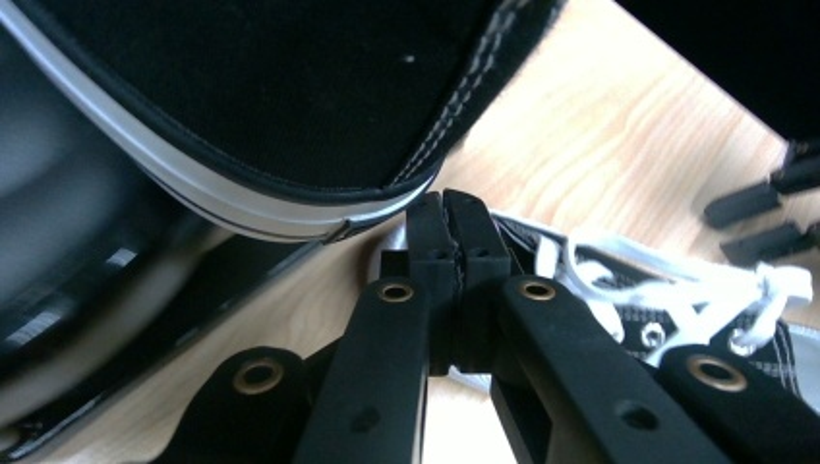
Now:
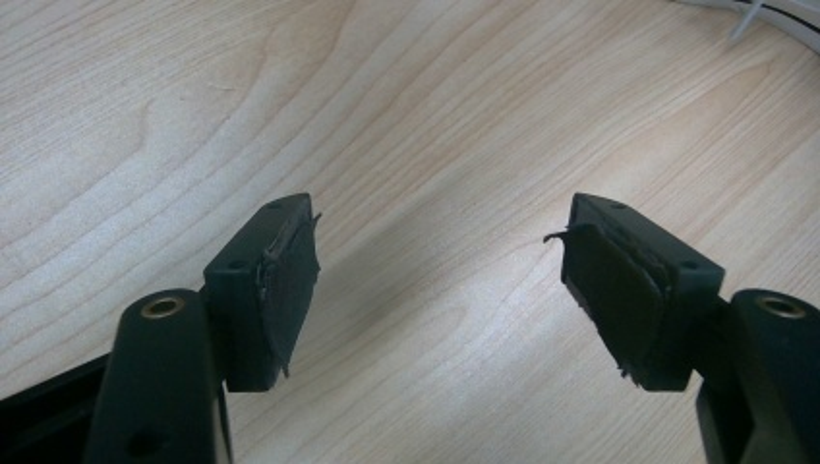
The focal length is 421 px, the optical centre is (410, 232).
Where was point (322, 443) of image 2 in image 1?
out of view
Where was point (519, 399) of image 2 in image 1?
out of view
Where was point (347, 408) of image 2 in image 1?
out of view
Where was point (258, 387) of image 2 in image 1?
on the gripper
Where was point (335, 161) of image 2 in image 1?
out of view
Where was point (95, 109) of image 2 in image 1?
out of view
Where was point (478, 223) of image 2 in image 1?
out of view
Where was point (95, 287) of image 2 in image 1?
out of view
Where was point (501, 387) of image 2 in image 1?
out of view
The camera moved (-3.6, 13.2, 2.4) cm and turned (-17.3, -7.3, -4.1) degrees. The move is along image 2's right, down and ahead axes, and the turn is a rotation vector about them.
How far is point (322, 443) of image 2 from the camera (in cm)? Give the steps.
In image 1: out of view, so can't triangulate
Depth ~ 14.8 cm
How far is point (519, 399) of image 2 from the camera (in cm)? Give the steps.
In image 1: out of view, so can't triangulate
Depth ~ 16.1 cm
